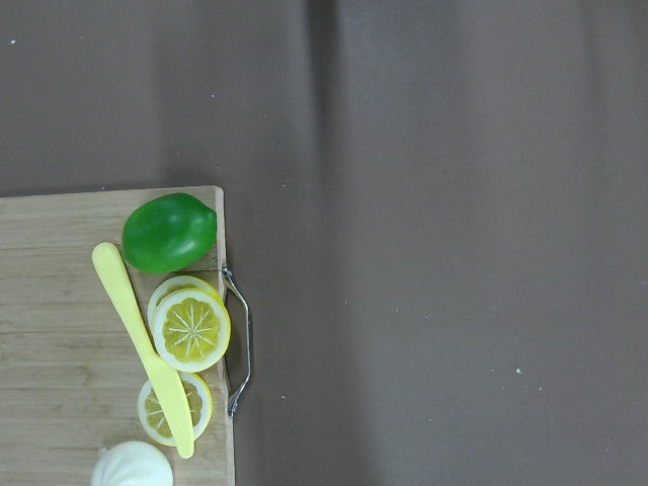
What's the z-distance of the surface at column 594, row 163 from the camera? [centimetres] Just the number.
=> 33.9
Quick sanity check: the surface at column 586, row 66 more than 50 centimetres out from the camera?
=> No.
distance camera the surface at column 368, row 314
[centimetres] Just the number.
=> 35.7
i need the depth for the surface at column 539, row 294
[centimetres] Just the number.
=> 34.3
